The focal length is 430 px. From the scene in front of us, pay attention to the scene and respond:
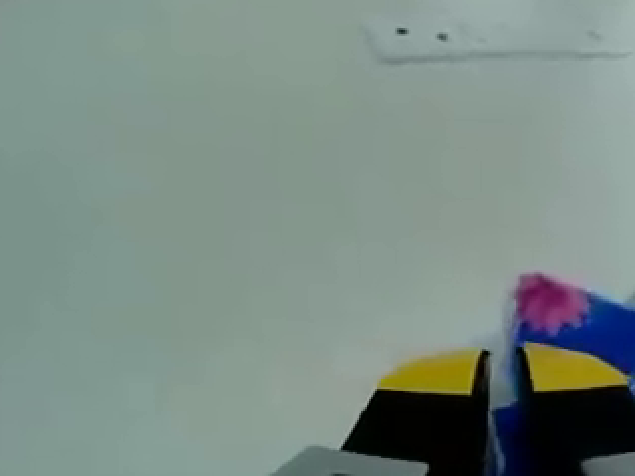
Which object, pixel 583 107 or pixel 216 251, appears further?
pixel 583 107

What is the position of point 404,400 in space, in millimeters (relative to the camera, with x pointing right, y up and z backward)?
(16, -36, -89)

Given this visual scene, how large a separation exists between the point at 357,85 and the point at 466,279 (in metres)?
0.145

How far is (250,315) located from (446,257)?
92 millimetres

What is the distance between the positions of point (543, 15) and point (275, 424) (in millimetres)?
439

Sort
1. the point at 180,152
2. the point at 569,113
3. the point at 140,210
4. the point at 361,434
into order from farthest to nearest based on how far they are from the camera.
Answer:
1. the point at 569,113
2. the point at 180,152
3. the point at 140,210
4. the point at 361,434

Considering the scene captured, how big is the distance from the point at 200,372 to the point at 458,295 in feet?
0.377

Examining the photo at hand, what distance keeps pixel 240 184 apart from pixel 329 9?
195mm

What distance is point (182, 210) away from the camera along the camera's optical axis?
7.95 inches

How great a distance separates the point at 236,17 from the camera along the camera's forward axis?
304 mm

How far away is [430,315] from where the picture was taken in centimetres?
17.4

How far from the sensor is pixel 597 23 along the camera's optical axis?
0.363 m

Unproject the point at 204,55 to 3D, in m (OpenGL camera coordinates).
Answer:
(-0.087, 0.117, -0.273)

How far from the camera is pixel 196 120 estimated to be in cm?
23.7

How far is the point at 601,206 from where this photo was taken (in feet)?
0.683

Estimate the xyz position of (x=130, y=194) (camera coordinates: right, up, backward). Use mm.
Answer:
(-99, 17, -206)

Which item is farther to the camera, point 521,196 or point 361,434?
point 521,196

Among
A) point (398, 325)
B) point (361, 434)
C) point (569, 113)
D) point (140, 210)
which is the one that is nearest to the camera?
point (361, 434)

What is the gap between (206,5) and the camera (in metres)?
0.316

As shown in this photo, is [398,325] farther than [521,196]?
No

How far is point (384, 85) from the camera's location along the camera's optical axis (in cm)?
26.1

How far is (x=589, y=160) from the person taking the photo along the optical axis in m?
0.230

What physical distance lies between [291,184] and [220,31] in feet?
0.523
